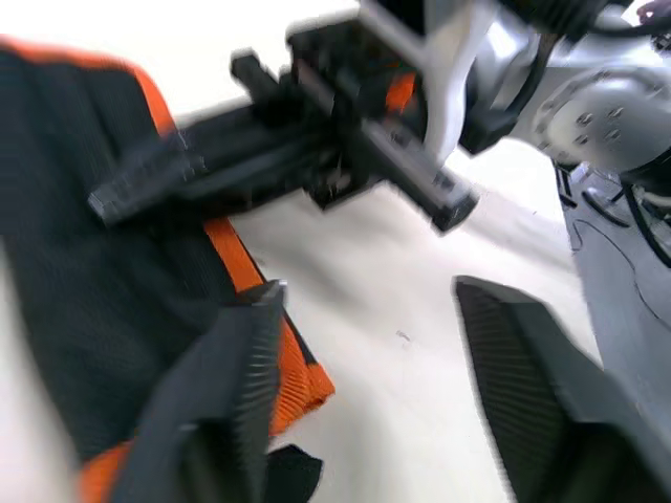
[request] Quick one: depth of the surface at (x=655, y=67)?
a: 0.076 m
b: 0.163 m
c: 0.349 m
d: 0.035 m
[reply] b
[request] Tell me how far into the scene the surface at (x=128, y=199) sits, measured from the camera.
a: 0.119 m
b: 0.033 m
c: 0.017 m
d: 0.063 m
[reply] a
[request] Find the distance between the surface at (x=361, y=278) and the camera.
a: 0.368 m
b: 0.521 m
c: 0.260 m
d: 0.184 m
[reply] d
